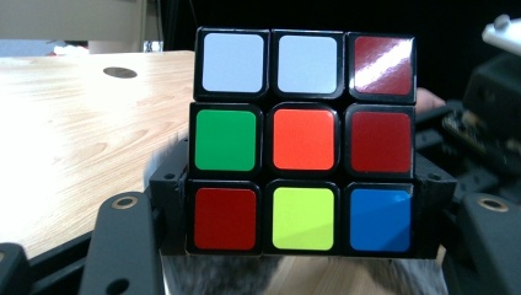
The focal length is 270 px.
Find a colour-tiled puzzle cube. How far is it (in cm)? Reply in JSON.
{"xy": [301, 187], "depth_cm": 7.3}
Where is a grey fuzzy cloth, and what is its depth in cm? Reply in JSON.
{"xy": [219, 279], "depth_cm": 17.7}
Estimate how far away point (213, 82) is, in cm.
7.4
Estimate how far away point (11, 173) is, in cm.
20.4
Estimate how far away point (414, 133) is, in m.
0.074
